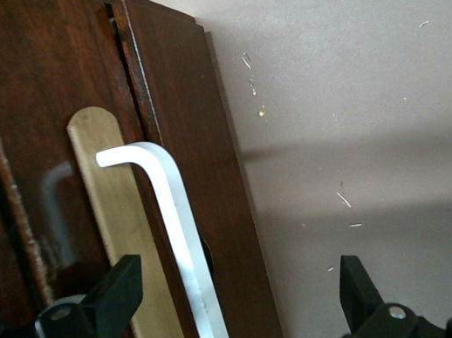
- If I want the fingers aimed exactly at the white handle, how do I shift them without going forward?
a) right 4 cm and up 6 cm b) left 4 cm and down 6 cm c) right 4 cm and down 6 cm d) left 4 cm and up 6 cm
- d) left 4 cm and up 6 cm
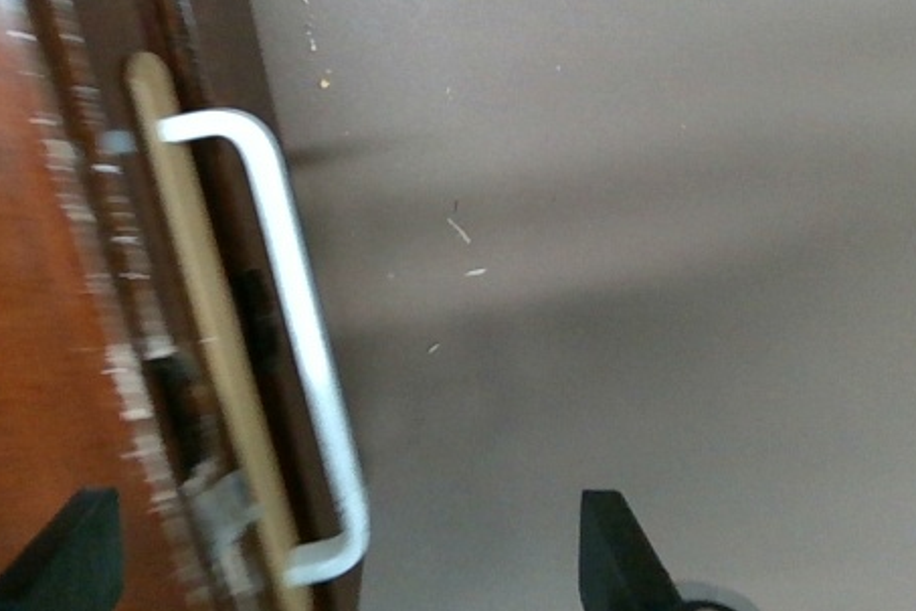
- If I want the fingers aimed exactly at the white handle, how do I shift them without going forward?
a) left 2 cm and up 6 cm b) left 2 cm and down 6 cm
- b) left 2 cm and down 6 cm
